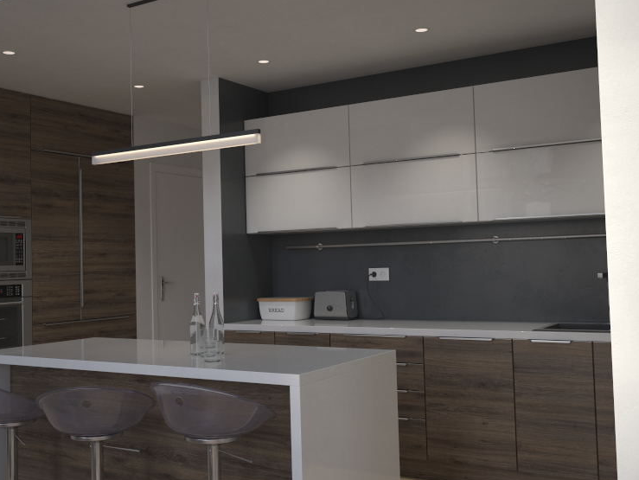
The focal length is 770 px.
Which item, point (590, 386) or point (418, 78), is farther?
point (418, 78)

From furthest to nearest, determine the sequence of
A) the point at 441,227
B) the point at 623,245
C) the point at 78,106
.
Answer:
the point at 78,106, the point at 441,227, the point at 623,245

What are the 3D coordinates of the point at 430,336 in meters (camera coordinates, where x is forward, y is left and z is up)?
(4.34, -0.62, -0.54)

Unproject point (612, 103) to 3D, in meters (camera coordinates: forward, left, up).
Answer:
(2.16, -0.81, 0.38)

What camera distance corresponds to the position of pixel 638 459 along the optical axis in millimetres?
2118

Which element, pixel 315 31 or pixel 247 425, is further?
pixel 315 31

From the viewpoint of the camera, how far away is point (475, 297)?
4.83 metres

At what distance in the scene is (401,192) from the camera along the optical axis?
15.5 ft

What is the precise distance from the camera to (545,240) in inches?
182

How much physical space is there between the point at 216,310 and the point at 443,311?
2044 millimetres

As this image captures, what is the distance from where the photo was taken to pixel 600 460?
388 cm

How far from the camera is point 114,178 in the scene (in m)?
6.09

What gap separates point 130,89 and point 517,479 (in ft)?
11.7

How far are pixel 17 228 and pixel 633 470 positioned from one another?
172 inches

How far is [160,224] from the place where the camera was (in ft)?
21.4

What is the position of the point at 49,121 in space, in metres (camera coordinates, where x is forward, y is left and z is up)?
(5.53, 1.98, 0.87)

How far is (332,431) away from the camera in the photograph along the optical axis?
284 cm

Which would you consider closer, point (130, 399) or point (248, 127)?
point (130, 399)

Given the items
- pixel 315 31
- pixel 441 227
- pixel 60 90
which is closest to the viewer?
pixel 315 31

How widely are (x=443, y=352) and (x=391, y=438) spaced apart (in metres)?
1.12

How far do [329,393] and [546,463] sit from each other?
1730mm

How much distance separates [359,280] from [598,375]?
5.87 ft

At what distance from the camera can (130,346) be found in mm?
3728
